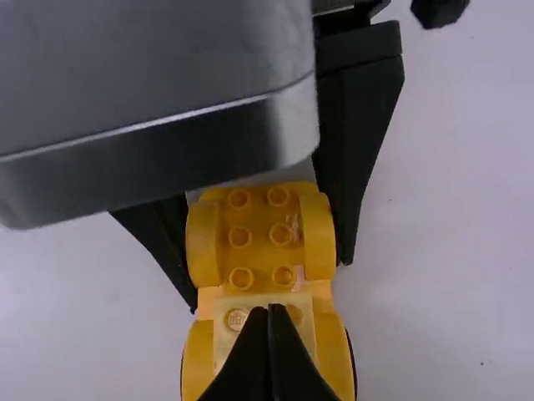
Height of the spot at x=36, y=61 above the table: 12.2 cm.
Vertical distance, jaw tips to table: 4.5 cm.
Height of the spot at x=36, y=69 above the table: 12.2 cm.
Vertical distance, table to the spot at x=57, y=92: 12.0 cm.
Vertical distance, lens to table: 14.6 cm.
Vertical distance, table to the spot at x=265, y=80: 11.7 cm.
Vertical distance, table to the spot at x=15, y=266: 0.0 cm.
